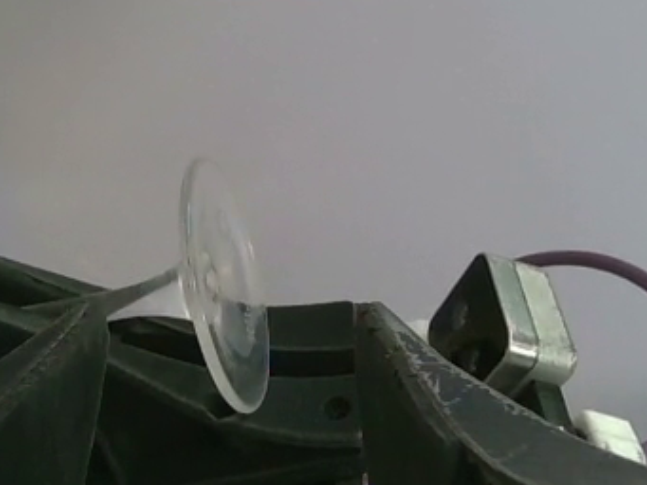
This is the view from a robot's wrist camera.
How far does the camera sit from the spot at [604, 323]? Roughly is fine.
68 centimetres.

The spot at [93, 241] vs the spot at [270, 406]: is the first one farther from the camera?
Yes.

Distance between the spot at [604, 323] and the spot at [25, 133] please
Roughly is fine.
59 centimetres.

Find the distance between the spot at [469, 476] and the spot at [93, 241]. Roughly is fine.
72 centimetres.

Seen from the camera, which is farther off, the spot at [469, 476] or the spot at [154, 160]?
The spot at [154, 160].

